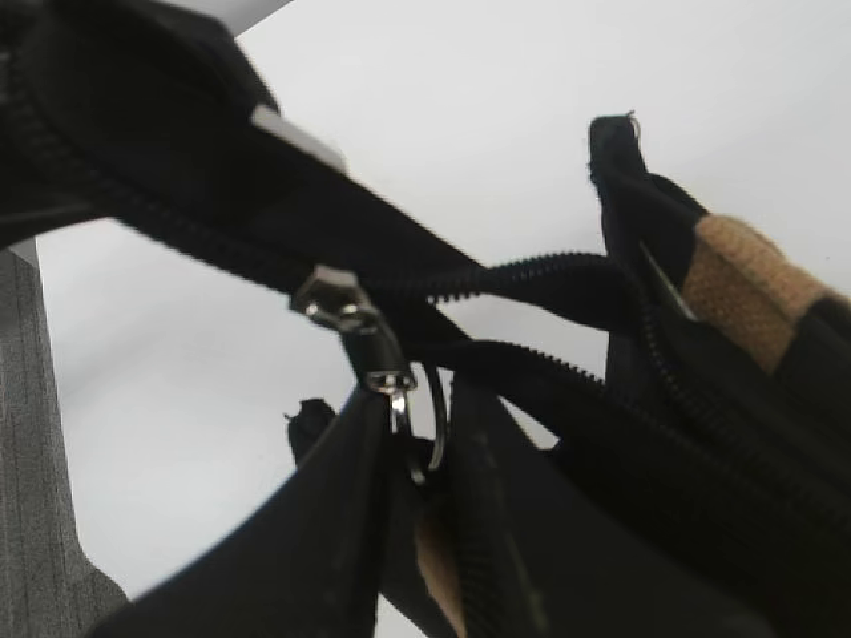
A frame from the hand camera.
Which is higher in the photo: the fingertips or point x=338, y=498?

The fingertips

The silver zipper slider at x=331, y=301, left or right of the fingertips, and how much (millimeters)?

Left by 14 mm

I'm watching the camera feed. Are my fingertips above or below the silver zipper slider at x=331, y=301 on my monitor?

Below

